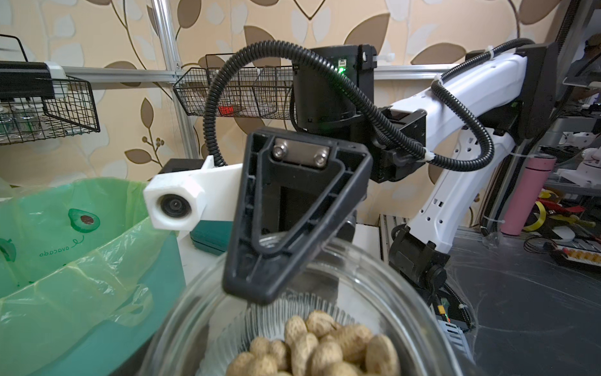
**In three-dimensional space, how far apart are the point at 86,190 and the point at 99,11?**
The distance is about 48.5 cm.

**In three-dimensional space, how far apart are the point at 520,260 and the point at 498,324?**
The distance is about 23.9 cm.

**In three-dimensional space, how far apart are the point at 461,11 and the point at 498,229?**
The distance is about 53.8 cm.

